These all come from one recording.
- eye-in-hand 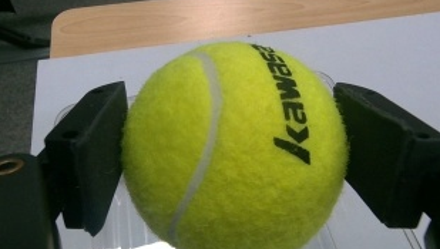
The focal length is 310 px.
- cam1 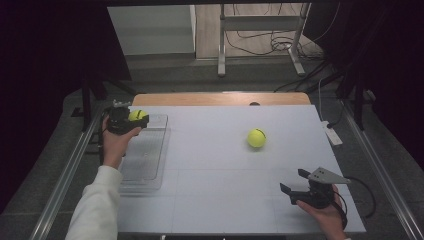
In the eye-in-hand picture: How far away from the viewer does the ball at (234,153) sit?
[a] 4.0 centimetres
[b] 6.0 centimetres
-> b
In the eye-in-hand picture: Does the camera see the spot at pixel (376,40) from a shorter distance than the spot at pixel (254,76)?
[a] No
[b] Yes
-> a
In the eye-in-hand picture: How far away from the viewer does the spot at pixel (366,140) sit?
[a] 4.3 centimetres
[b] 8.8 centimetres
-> b
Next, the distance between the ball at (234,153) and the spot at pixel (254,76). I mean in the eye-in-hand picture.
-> 1.7 centimetres.
